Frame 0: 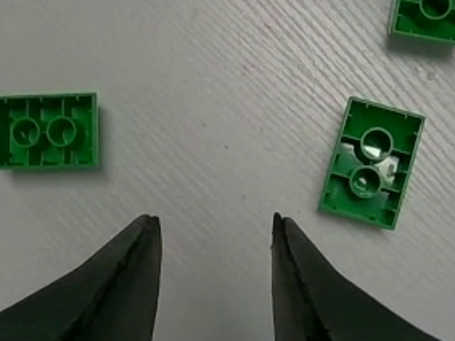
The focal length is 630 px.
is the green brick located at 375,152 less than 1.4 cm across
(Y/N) N.
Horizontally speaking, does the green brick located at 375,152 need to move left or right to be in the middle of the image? left
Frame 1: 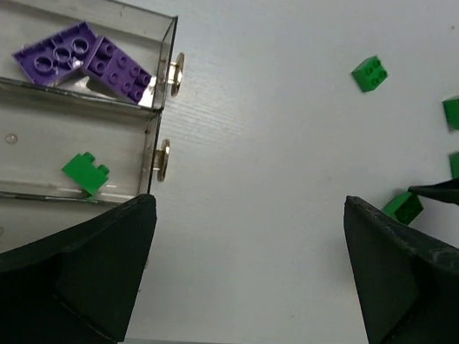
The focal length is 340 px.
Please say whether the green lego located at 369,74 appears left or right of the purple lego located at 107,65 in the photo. right
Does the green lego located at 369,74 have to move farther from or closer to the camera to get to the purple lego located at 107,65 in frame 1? closer
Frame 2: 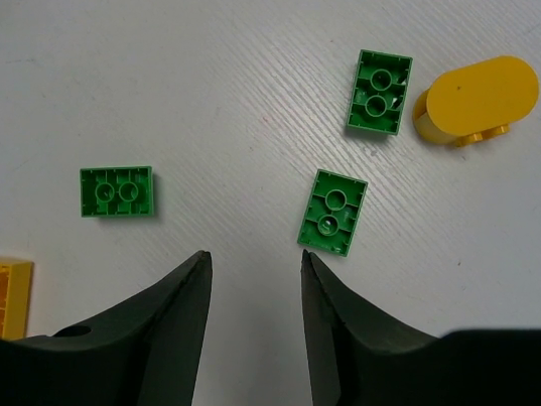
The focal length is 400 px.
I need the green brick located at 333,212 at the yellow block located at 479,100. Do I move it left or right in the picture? right
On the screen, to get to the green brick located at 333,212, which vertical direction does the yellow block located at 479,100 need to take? down
